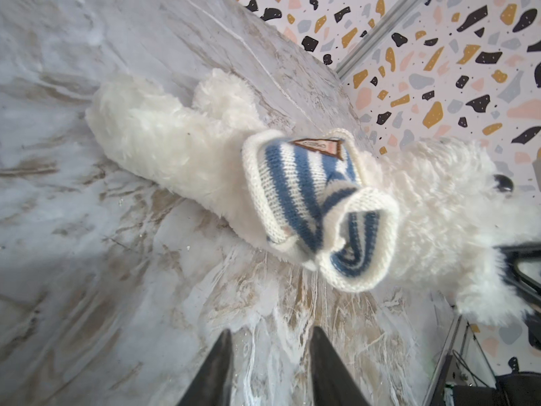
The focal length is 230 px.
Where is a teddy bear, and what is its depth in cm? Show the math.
Pixel: (409, 217)
Opposite edges: (89, 125), (511, 245)
Size in the image = √((511 - 89)² + (245 - 125)²) = 439 px
Real size ≈ 29.1 cm
Depth = focal length · real size / size in the image = 230 · 29.1 / 439 = 15.2 cm
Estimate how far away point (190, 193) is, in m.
0.174
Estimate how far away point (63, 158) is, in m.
0.158
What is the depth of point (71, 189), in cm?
15.4
